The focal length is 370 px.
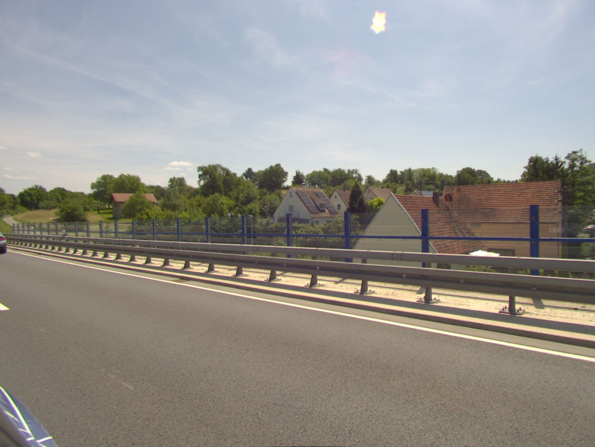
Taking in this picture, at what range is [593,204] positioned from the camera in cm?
6557

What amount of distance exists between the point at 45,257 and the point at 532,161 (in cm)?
8090

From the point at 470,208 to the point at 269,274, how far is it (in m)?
50.8

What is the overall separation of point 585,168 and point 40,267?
82.6 meters

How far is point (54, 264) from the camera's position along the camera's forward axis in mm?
15304

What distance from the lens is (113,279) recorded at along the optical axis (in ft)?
34.7

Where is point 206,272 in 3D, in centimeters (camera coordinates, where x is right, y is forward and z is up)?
(-259, 1073, -135)

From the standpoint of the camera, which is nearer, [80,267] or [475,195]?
[80,267]

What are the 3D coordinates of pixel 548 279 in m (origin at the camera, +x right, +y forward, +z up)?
(3.40, 4.93, -0.74)

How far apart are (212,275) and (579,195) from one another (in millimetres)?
83375

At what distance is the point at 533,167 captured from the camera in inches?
2344

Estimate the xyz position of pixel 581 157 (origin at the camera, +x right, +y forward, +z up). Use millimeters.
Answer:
(52561, 67027, 11892)

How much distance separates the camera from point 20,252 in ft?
74.0

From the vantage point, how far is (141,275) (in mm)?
11241

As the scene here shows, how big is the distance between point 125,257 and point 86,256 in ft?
8.70

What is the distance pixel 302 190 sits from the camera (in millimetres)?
68414

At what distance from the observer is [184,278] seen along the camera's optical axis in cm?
1036

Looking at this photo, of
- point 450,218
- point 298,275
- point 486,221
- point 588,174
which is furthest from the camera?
point 588,174

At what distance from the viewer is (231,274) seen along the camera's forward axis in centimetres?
1015

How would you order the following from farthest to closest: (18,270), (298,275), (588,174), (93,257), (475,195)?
(588,174)
(475,195)
(93,257)
(18,270)
(298,275)

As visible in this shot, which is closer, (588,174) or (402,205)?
(402,205)

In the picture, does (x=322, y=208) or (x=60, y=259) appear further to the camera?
(x=322, y=208)

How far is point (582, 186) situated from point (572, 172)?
3155mm
